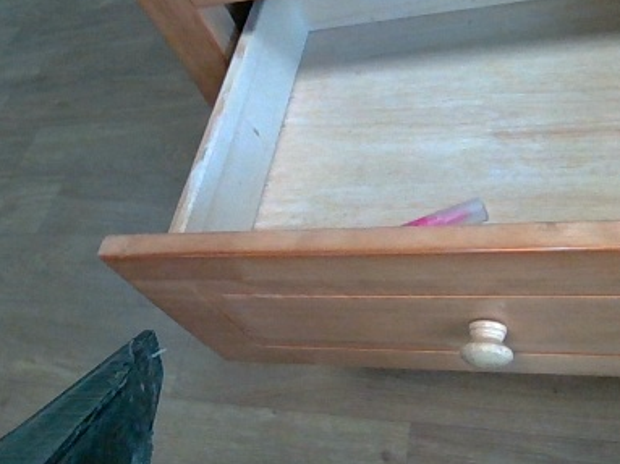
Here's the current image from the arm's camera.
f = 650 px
| point 28,443 z distance from camera (cm) | 7.6 |
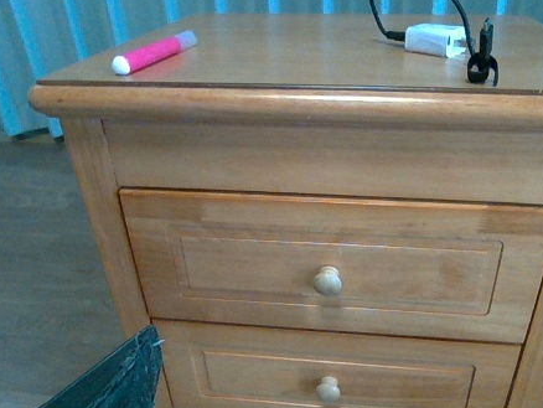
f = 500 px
| point 541,401 z distance from camera (cm) | 47.3 |
